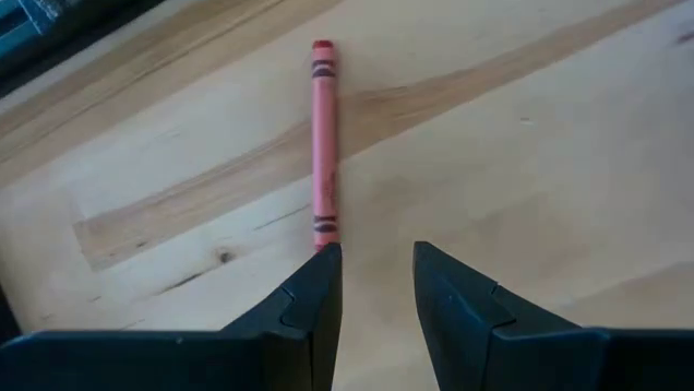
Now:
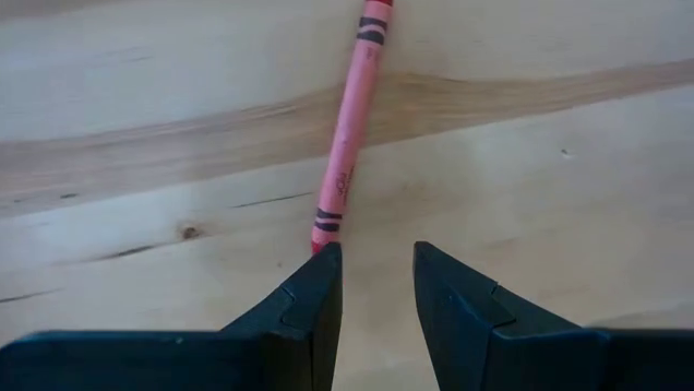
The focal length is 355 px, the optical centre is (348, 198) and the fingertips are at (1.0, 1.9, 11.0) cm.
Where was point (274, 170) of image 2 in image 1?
[278, 193]
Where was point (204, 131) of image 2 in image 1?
[223, 175]
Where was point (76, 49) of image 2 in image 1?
[134, 141]
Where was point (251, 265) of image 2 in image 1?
[274, 276]
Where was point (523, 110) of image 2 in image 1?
[470, 95]
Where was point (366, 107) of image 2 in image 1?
[333, 127]
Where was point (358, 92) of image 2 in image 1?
[323, 117]
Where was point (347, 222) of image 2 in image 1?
[342, 223]
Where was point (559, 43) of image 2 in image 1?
[481, 33]
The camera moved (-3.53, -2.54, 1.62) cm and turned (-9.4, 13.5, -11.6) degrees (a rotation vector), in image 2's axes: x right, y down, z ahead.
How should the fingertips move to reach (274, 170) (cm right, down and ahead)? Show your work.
Same point in image 1: (278, 193)
Lens distortion: small
Corrected for the turn = (278, 193) rotated by (9.4, -13.5, 11.6) degrees = (192, 107)
Disparity in x = 192 - 274 = -82 px
Pixels from centre = 192 - 348 = -156 px
Depth = (focal length * move right - pixels from centre * move ahead) / disparity = (355 * (-3.53) - (-156) * 1.62) / (-82) = (-1253.15 - (-252.72)) / (-82) = -1000.43 / (-82) = 12.2 cm
Right of the camera = (x - centre x) * depth / focal length = (274 - 348) * 12.2 / 355 = -2.5 cm
Down from the camera = (y - centre y) * depth / focal length = (170 - 198) * 12.2 / 355 = -1.0 cm
Offset = (right, down, depth) - fingertips = (-2.5, -1.0, 12.2) - (1.0, 1.9, 11.0) = (-3.5, -2.9, 1.2) cm
Between the fingers? no
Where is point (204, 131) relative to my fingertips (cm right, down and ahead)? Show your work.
Same point in image 1: (223, 175)
Lens distortion: small
Corrected for the turn = (223, 175) rotated by (9.4, -13.5, 11.6) degrees = (128, 71)
Disparity in x = 128 - 204 = -76 px
Pixels from centre = 128 - 348 = -220 px
Depth = (focal length * move right - pixels from centre * move ahead) / disparity = (355 * (-3.53) - (-220) * 1.62) / (-76) = (-1253.15 - (-356.4)) / (-76) = -896.75 / (-76) = 11.8 cm
Right of the camera = (x - centre x) * depth / focal length = (204 - 348) * 11.8 / 355 = -4.8 cm
Down from the camera = (y - centre y) * depth / focal length = (131 - 198) * 11.8 / 355 = -2.2 cm
Offset = (right, down, depth) - fingertips = (-4.8, -2.2, 11.8) - (1.0, 1.9, 11.0) = (-5.8, -4.1, 0.8) cm
Between the fingers? no
